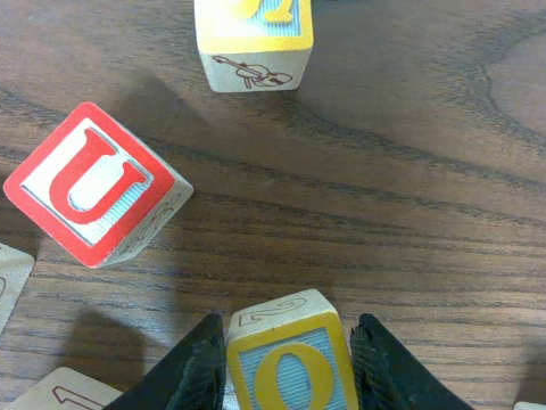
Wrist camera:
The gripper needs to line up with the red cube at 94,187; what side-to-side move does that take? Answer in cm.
4.4 centimeters to the left
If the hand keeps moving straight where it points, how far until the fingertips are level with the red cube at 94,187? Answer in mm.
10 millimeters
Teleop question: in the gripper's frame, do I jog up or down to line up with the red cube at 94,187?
up
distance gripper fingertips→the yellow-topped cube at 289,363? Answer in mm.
8 millimeters
